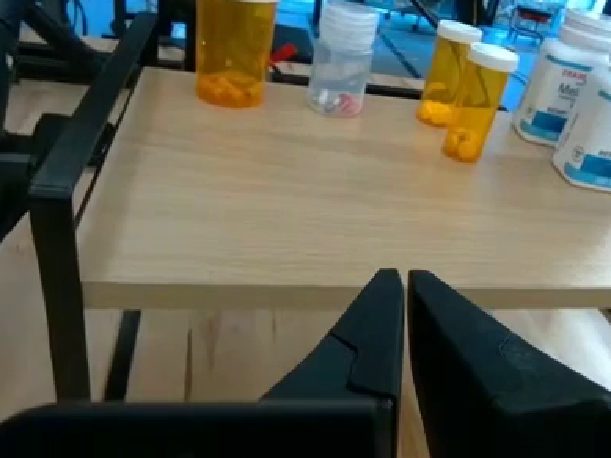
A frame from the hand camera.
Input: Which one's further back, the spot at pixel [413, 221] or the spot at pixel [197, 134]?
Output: spot at pixel [197, 134]
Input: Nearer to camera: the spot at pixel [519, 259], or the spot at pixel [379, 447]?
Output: spot at pixel [379, 447]
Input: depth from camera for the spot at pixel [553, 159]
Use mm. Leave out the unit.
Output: 295
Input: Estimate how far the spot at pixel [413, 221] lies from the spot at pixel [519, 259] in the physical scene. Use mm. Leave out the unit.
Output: 47
